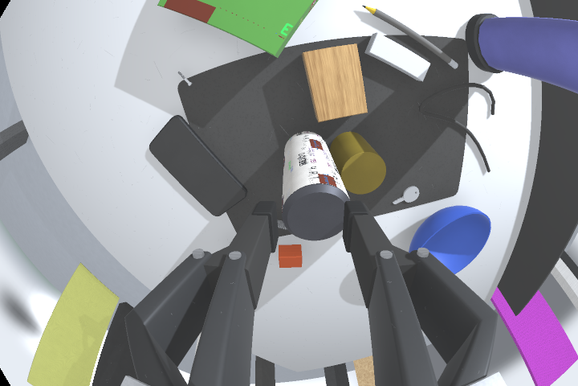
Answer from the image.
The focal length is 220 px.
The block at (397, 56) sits 20.7 cm from the gripper's fingertips.
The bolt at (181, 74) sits 22.7 cm from the gripper's fingertips.
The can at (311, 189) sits 2.8 cm from the gripper's fingertips.
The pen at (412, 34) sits 24.0 cm from the gripper's fingertips.
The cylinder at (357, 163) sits 10.6 cm from the gripper's fingertips.
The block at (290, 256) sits 22.5 cm from the gripper's fingertips.
